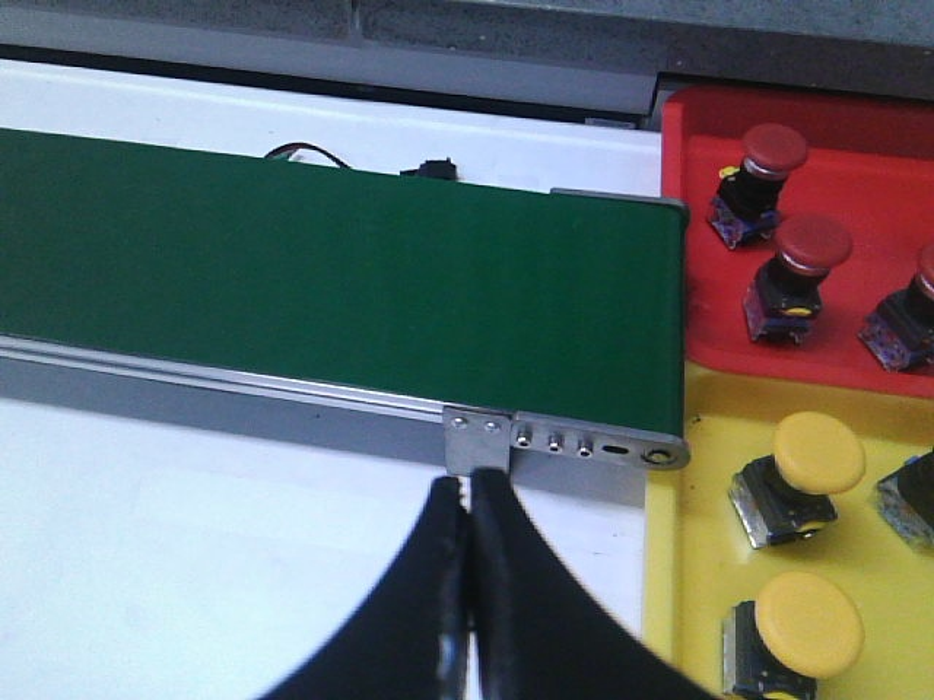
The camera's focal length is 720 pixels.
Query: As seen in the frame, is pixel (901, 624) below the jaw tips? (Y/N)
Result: Y
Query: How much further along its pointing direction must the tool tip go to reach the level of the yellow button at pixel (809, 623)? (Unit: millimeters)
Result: About 115 mm
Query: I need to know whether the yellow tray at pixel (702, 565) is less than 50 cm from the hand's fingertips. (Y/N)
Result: Y
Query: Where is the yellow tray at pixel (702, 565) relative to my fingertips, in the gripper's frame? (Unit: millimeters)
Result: 113 mm to the right, 159 mm down and 194 mm forward
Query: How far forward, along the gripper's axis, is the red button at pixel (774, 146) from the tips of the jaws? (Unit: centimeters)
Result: About 34 cm
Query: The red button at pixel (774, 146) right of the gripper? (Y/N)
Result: Y
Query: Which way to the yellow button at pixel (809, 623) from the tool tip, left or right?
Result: Right
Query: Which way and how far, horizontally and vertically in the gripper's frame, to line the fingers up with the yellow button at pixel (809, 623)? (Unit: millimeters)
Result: 123 mm to the right and 122 mm down
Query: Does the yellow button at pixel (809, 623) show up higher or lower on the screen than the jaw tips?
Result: Lower
